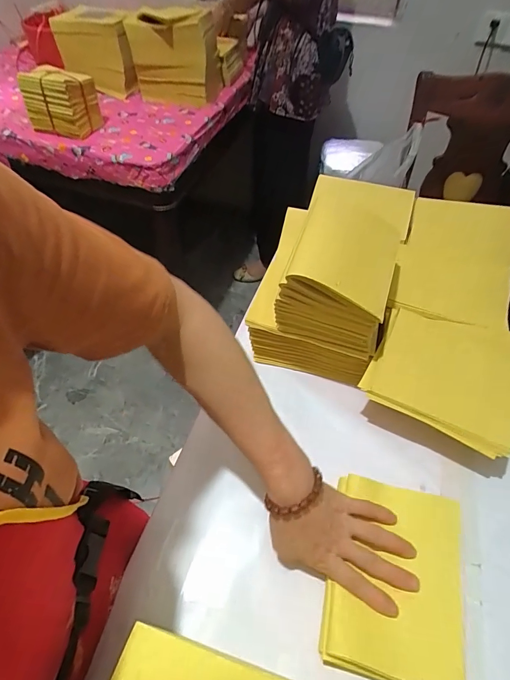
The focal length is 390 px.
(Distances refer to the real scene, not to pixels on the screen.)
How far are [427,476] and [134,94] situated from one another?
1.48 meters

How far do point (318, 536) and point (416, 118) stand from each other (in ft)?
3.77

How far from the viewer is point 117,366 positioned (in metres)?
1.62

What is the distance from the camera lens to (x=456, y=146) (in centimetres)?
114.8

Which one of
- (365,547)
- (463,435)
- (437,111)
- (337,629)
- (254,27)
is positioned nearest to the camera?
(337,629)

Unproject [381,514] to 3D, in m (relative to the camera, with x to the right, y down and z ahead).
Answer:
(0.130, 0.179, 0.396)

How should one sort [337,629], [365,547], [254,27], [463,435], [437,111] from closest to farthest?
[337,629], [365,547], [463,435], [437,111], [254,27]

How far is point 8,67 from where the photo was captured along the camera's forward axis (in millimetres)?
1437

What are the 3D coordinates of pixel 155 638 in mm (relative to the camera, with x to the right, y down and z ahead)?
(-68, 204, 262)

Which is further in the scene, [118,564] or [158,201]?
[158,201]

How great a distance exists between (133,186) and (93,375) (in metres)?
0.81

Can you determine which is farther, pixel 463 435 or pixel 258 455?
pixel 463 435

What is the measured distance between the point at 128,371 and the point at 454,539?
1.45 meters

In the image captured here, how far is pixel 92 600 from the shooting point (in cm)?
32.6

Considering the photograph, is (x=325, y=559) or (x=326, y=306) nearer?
(x=325, y=559)

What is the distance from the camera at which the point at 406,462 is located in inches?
18.32

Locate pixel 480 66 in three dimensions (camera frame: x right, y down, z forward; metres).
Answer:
(0.875, -1.058, 1.492)

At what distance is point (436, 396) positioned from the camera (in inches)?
17.72

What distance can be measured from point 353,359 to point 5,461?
1.279 feet

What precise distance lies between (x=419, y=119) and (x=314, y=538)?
46.04 inches

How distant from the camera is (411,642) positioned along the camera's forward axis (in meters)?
0.33

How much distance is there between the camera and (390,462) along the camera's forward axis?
0.47 m

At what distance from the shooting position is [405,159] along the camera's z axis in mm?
1062
